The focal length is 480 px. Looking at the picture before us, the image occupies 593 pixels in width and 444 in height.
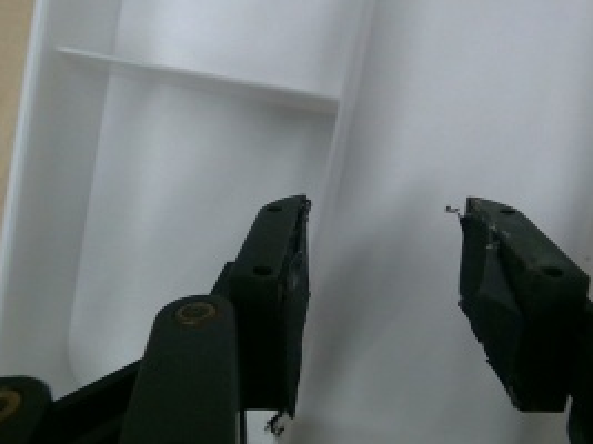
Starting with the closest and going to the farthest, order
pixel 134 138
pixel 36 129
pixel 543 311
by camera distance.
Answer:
pixel 543 311, pixel 36 129, pixel 134 138

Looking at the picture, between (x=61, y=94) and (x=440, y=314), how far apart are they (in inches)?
4.82

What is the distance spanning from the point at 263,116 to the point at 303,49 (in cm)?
2.3

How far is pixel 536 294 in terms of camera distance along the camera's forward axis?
71mm

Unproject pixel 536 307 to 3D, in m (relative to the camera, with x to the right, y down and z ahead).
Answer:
(0.037, 0.013, 0.071)

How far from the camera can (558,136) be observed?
128 mm

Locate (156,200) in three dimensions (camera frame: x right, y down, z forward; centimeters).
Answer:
(-4.2, -0.7, 15.2)

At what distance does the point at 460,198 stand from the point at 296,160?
4.9 centimetres

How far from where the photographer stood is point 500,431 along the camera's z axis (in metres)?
0.14

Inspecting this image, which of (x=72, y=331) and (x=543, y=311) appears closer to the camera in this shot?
(x=543, y=311)

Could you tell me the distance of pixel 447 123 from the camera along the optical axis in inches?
5.24

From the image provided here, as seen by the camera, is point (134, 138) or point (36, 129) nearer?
point (36, 129)

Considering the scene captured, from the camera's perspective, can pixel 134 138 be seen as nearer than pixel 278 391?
No

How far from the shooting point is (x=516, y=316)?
0.07 meters

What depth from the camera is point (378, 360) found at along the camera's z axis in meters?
0.14

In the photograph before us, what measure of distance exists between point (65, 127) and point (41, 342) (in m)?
0.07

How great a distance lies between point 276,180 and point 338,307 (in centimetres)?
4.2

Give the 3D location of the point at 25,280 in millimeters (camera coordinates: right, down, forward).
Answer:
(-75, 16, 142)

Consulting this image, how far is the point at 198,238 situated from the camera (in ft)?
0.49

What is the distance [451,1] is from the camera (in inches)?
5.15

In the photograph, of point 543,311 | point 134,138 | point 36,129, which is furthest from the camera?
point 134,138

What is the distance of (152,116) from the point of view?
15.0 centimetres
